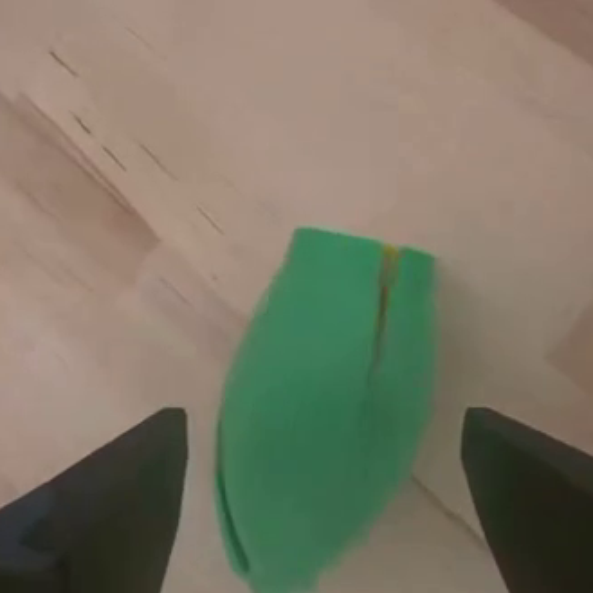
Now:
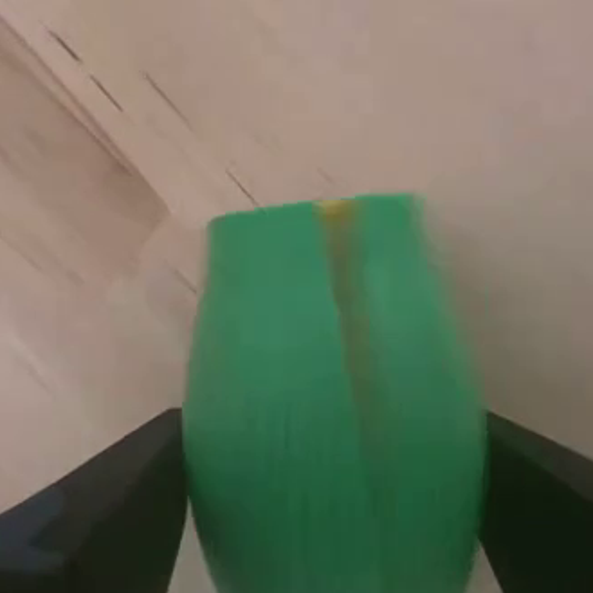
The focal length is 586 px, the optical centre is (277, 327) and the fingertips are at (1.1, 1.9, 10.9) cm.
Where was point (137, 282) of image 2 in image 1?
[138, 292]
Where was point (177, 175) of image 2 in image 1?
[164, 214]
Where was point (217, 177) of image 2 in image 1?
[194, 214]
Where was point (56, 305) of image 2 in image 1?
[83, 313]
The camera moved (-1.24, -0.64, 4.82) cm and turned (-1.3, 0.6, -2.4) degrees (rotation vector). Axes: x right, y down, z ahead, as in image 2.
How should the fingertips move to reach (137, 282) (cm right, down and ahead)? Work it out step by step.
Same point in image 1: (138, 292)
Lens distortion: small
Without the rotation = (138, 292) rotated by (1.3, -0.6, 2.4) degrees = (133, 273)
Shift in y = 273 - 282 = -9 px, too small to triangulate
Depth ≈ 13.2 cm
Right of the camera = (x - centre x) * depth / focal length = (137 - 277) * 13.2 / 586 = -3.2 cm
Down from the camera = (y - centre y) * depth / focal length = (282 - 327) * 13.2 / 586 = -1.0 cm
From the fingertips = (right, down, depth) - fingertips = (-3.2, -1.0, 13.2) - (1.1, 1.9, 10.9) = (-4.3, -2.9, 2.3) cm
Between the fingers? no
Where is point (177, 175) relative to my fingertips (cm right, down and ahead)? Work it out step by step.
Same point in image 1: (164, 214)
Lens distortion: small
Without the rotation = (164, 214) rotated by (1.3, -0.6, 2.4) degrees = (162, 195)
Shift in y = 195 - 175 = 20 px
Pixels from centre = 195 - 327 = -132 px
Depth = (focal length * move down - pixels from centre * move ahead) / shift = (586 * (-0.64) - (-132) * 4.82) / 20 = (-375.04 - (-636.24)) / 20 = 261.2 / 20 = 13.1 cm
Right of the camera = (x - centre x) * depth / focal length = (177 - 277) * 13.1 / 586 = -2.2 cm
Down from the camera = (y - centre y) * depth / focal length = (175 - 327) * 13.1 / 586 = -3.4 cm
From the fingertips = (right, down, depth) - fingertips = (-2.2, -3.4, 13.1) - (1.1, 1.9, 10.9) = (-3.3, -5.3, 2.2) cm
Between the fingers? no
